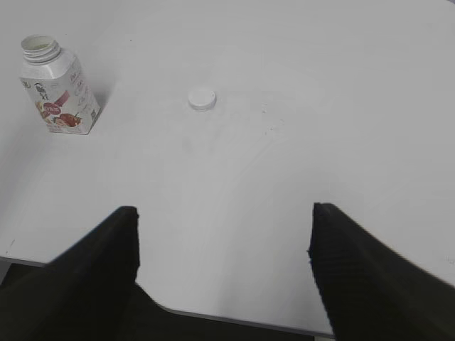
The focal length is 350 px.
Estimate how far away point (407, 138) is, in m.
0.44
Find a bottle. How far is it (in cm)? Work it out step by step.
Pixel: (57, 88)
Opposite edges: (29, 36), (86, 133)
Span in pixels = sqrt((86 - 29)**2 + (133 - 36)**2) = 113 px
Real span ~ 13.0 cm
Depth = focal length * real span / span in pixels = 350 * 13.0 / 113 = 40.3 cm
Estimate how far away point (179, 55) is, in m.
0.56
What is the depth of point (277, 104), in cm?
48.2
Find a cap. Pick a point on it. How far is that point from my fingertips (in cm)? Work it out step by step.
Where the fingertips would meet: at (225, 230), depth ~ 12.1 cm
Cap: at (202, 99), depth ~ 48.9 cm
Forward = object depth - fingertip depth = 48.9 - 12.1 = 36.8 cm
Right of the fingertips ~ -3.7 cm
Down from the fingertips ~ -10.8 cm
Straight-line distance = sqrt(forward**2 + right**2 + down**2) = sqrt(36.8**2 + (-3.7)**2 + (-10.8)**2) = 38.5 cm
